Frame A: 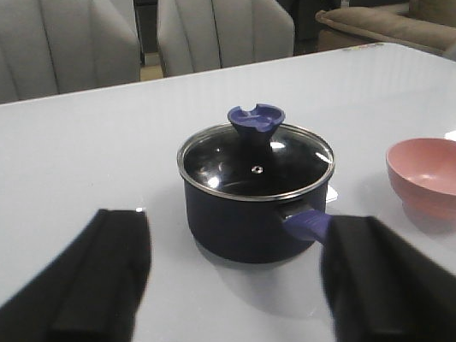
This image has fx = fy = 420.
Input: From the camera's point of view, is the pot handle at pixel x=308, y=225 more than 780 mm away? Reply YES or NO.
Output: NO
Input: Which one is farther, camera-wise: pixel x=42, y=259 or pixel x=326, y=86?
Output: Pixel x=326, y=86
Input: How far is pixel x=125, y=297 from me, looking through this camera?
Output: 92 mm
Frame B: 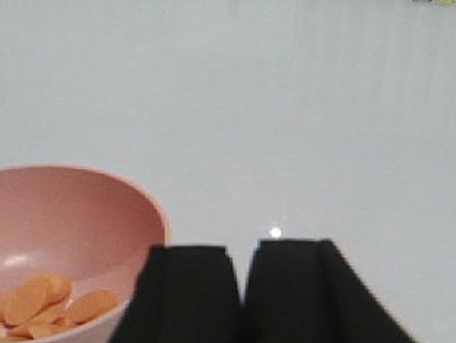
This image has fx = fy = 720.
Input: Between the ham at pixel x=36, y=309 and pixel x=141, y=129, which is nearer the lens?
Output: The ham at pixel x=36, y=309
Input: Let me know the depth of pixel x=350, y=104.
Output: 607 mm
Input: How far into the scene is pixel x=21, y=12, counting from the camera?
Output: 769 mm
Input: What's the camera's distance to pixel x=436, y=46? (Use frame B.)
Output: 730 mm
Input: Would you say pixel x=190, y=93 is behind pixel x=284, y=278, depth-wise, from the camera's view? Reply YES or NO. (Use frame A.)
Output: YES
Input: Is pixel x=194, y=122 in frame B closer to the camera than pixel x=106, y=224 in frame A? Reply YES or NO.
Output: NO
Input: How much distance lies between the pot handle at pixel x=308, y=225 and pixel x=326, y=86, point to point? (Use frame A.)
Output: 585 mm
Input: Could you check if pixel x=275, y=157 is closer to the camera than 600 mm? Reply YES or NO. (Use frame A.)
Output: YES
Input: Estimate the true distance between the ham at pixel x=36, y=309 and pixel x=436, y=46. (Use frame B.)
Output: 516 mm
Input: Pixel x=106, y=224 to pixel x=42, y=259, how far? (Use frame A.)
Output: 408 mm
